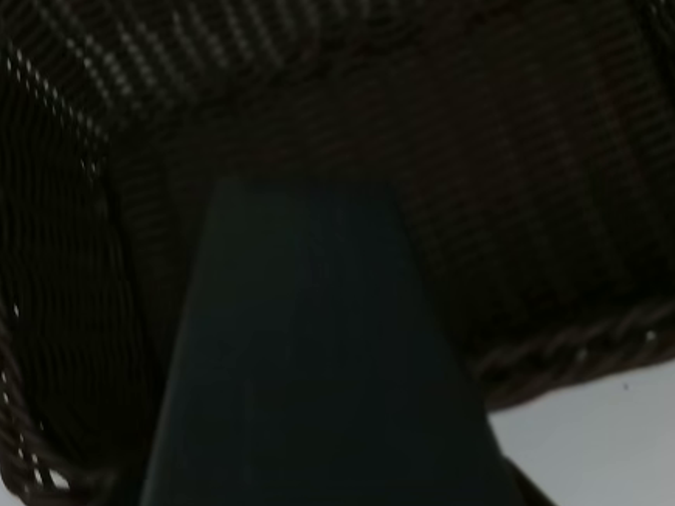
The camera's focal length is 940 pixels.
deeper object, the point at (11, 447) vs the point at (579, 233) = The point at (579, 233).
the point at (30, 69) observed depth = 38.2 cm.
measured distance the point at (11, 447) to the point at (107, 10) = 17.9 cm.
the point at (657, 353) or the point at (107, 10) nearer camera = The point at (657, 353).
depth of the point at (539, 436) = 38.6 cm.
